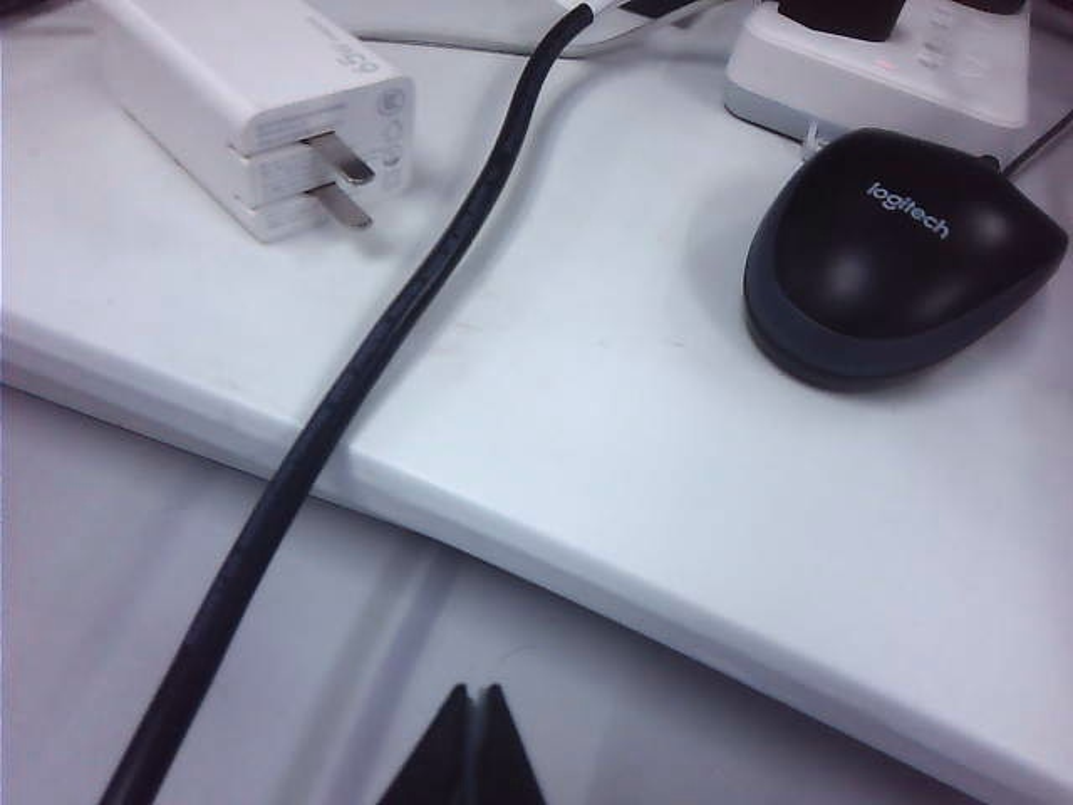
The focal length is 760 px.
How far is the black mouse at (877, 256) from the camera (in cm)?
17.5
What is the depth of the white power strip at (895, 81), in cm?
25.2
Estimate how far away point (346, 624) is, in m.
0.144
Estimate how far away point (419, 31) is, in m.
0.249
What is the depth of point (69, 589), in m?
0.145
